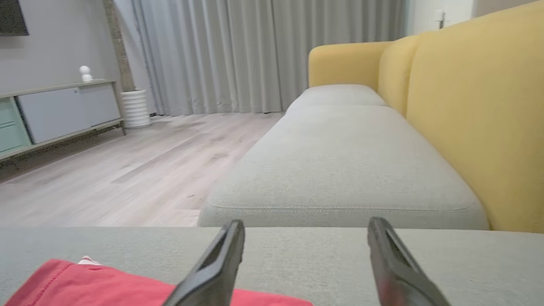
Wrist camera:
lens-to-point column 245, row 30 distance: 3.6 metres
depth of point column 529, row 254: 0.3 metres
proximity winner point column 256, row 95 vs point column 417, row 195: point column 417, row 195
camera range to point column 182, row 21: 3.7 metres
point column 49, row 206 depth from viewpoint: 1.5 metres
